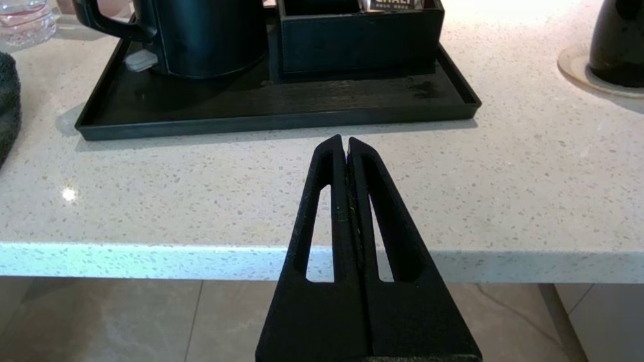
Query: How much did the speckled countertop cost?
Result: The photo can't show what the countertop cost.
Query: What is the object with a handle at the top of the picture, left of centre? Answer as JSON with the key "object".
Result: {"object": "black vessel with a handle, like a kettle or mug"}
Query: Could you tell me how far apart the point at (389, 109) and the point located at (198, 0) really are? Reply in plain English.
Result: ~203 mm
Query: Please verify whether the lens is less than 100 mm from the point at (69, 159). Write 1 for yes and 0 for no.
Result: 0
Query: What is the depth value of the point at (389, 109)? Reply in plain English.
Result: Close to 377 mm.
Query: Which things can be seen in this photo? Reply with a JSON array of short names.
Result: ["speckled countertop", "black tray", "black handled vessel", "black box", "clear plastic bottle", "dark fabric-like item", "dark object on a round base", "tiled floor", "black gripper fingers"]
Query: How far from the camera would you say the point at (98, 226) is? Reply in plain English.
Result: 298 mm, roughly.
